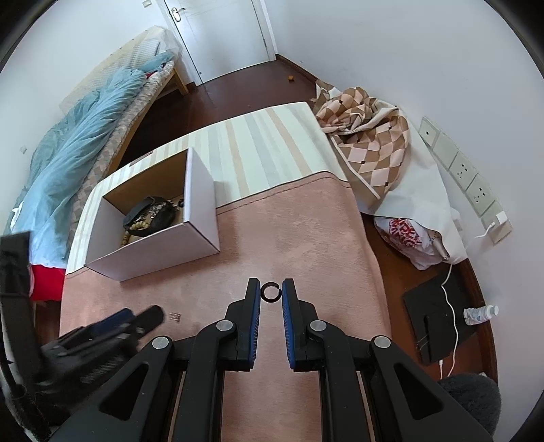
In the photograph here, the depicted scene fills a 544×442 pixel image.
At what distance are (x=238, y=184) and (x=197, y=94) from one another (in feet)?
6.68

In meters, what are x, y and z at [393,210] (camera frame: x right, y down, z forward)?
(0.351, -0.059, 0.524)

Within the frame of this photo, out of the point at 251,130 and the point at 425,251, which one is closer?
the point at 251,130

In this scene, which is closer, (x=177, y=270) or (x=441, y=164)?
(x=177, y=270)

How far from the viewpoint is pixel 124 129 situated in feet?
2.22

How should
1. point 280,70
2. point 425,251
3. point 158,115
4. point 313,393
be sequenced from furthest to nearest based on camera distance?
1. point 158,115
2. point 280,70
3. point 425,251
4. point 313,393

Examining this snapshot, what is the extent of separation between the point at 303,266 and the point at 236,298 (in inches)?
3.00

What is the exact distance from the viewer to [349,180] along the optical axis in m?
0.60

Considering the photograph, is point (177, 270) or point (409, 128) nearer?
point (177, 270)

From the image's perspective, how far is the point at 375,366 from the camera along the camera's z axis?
5.2cm

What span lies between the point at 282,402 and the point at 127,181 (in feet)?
1.09

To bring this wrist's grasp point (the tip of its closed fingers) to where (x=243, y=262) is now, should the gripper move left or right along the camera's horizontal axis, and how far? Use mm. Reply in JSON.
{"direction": "left", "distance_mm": 30}

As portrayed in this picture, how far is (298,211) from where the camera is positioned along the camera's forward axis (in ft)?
0.79

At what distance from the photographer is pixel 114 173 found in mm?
413

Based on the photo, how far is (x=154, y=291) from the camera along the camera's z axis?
0.23 meters

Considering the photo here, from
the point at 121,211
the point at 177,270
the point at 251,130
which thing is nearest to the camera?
the point at 177,270

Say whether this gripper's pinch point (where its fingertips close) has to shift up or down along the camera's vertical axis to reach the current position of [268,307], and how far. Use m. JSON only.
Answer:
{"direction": "down", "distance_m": 0.038}

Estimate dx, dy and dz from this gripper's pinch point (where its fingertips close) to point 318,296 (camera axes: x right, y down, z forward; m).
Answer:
(0.045, 0.026, 0.061)

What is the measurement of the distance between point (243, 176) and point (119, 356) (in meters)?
0.26

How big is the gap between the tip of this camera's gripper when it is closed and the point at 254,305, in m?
0.04

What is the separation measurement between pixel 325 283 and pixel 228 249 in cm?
11.4

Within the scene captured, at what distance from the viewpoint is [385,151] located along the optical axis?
54.1cm

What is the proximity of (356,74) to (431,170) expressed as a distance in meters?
0.60

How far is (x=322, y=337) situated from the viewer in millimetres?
67

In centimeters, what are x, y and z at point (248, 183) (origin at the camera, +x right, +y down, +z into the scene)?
(-2.9, -6.4, 27.8)

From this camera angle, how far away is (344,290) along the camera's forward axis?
0.615 ft

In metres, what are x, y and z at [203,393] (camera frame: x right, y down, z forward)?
(-0.018, 0.044, 0.042)
